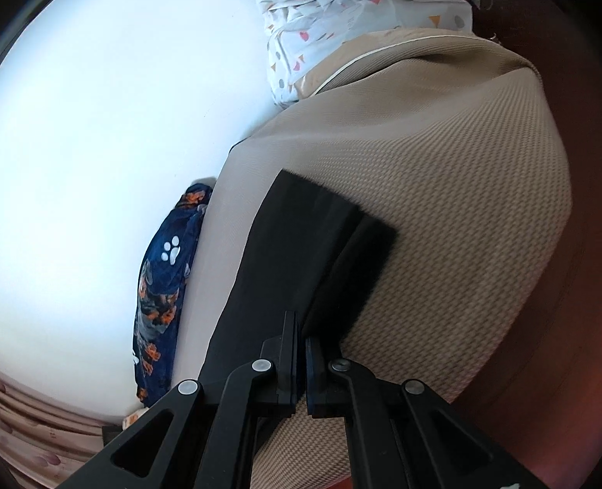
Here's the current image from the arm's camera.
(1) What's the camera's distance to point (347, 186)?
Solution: The depth is 13.8 centimetres.
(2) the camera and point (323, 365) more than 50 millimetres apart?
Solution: yes
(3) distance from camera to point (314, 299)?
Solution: Estimated at 11.1 centimetres.
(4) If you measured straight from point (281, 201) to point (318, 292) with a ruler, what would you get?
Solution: My estimate is 8.8 centimetres.
